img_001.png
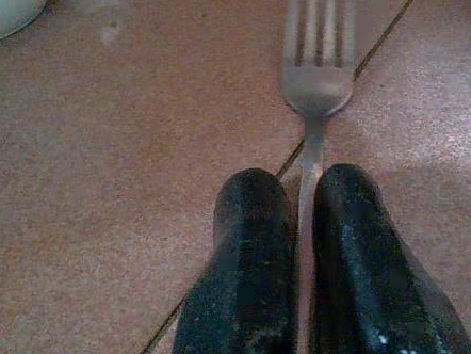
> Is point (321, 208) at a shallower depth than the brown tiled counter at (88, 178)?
Yes.
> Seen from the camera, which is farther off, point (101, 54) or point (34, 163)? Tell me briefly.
Point (101, 54) sits farther back.
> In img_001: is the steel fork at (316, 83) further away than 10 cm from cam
Yes.
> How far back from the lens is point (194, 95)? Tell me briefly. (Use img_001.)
I'd estimate 13.6 cm.
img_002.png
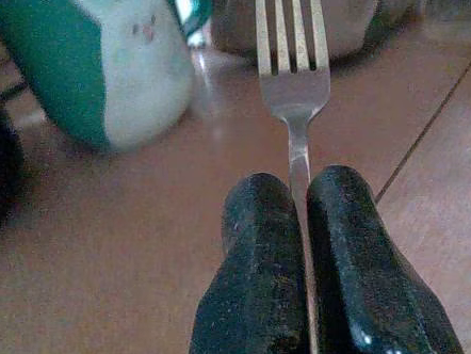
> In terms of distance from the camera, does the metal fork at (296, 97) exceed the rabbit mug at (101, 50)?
No.
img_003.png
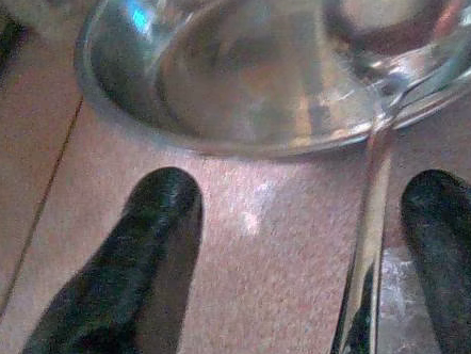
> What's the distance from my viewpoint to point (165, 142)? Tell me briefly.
Roughly 11.9 cm from the viewpoint.
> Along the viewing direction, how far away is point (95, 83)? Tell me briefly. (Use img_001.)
It's 14.4 cm away.
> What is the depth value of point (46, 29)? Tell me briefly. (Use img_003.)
21.8 cm from the camera.
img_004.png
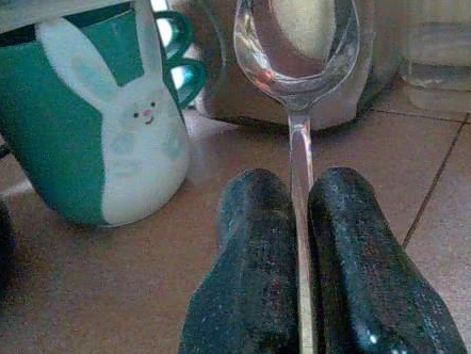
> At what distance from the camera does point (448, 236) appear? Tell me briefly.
It's roughly 16.4 cm from the lens.
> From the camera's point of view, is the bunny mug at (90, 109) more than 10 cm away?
Yes.
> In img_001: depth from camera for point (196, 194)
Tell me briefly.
11.5 cm, roughly.
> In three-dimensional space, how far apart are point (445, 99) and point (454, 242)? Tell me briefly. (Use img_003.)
I get 4.8 cm.
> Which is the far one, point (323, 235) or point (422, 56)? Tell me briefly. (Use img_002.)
Point (422, 56), by depth.
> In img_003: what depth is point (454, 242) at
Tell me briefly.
7.5 cm from the camera.
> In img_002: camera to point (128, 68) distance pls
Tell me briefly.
It's 18.7 cm away.
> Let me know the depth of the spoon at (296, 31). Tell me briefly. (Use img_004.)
13.0 cm.
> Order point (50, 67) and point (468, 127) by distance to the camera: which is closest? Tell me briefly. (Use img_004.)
Point (50, 67) is closest.
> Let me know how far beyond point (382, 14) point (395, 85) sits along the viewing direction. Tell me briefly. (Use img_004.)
It's 5.5 cm farther away.
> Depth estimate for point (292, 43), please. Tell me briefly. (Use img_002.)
That's 14.3 cm.
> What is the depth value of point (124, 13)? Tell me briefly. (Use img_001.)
I'd estimate 16.4 cm.
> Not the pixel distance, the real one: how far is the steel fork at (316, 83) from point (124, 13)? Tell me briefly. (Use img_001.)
That's roughly 8.2 cm.
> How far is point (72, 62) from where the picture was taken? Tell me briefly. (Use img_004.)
16.0 cm.
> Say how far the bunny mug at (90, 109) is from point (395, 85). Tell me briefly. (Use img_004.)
Somewhere around 18.8 cm.
